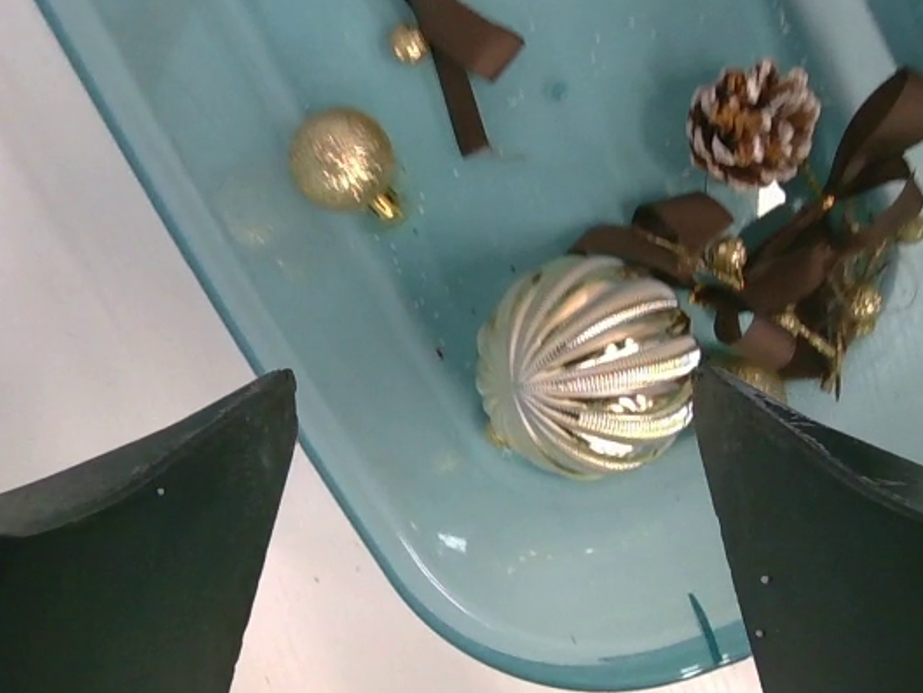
Q: Is a finger opening of 1.7 centimetres wide enough for the frosted pine cone?
1. Yes 2. No
A: 2
Q: Which direction must the frosted pine cone be moved, horizontally, to be centred in the photograph?
1. right 2. left
A: 2
